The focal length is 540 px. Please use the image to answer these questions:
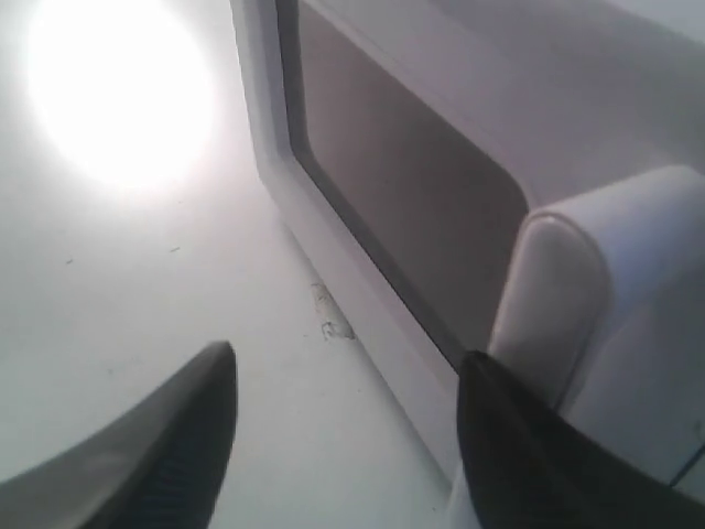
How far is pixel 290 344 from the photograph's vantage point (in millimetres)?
333

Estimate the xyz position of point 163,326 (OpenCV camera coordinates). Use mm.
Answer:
(-118, 55, 345)

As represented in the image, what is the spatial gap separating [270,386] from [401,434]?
7.9 centimetres

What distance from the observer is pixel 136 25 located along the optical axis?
67.3 centimetres

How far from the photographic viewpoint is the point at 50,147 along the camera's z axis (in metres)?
0.485

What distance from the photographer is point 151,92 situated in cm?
55.5

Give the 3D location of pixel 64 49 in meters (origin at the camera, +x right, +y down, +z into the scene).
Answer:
(-0.322, -0.215, 0.616)

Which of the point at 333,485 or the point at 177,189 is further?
the point at 177,189

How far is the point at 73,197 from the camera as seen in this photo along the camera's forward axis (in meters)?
0.435

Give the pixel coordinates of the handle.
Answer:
(561, 277)

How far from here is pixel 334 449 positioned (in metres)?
0.286

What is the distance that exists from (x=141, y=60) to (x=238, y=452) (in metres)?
0.479

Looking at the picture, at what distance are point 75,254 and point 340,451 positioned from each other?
24.1cm

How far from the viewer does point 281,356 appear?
12.88 inches

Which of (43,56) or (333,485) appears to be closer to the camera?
(333,485)

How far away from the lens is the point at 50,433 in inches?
11.70

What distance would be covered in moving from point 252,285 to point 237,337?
1.66 inches

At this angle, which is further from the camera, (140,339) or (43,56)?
(43,56)
